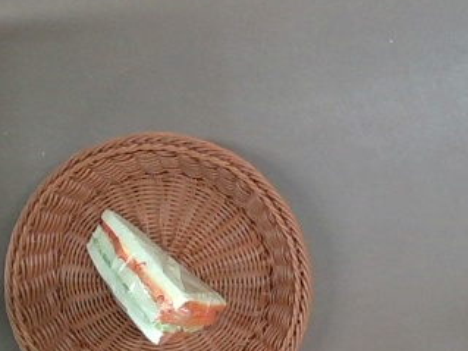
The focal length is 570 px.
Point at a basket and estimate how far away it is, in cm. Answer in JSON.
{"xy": [206, 206], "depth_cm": 57.2}
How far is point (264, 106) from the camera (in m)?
0.577
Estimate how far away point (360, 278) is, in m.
0.605
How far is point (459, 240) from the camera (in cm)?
60.4
